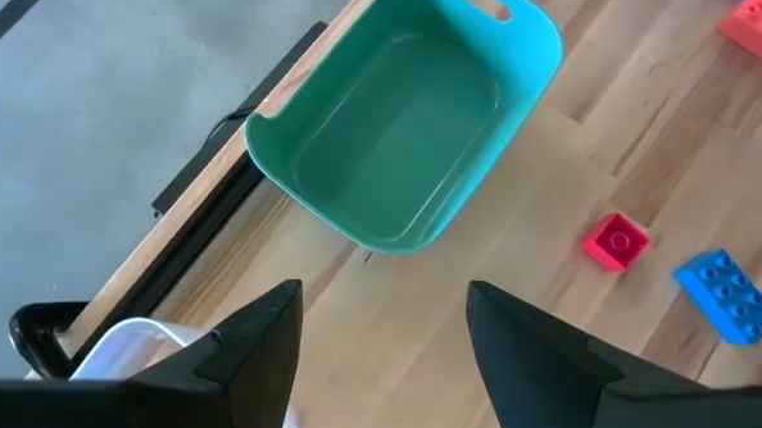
right of the claw: the red block located at column 615, row 242? Return JSON. -> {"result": true}
Would a 10 cm advance of the TCP along its approach vector fall short of the red block located at column 615, row 242? Return JSON. -> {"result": true}
distance gripper fingertips→the teal bin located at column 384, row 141? (Unit: centimetres) Return JSON. -> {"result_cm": 24.8}
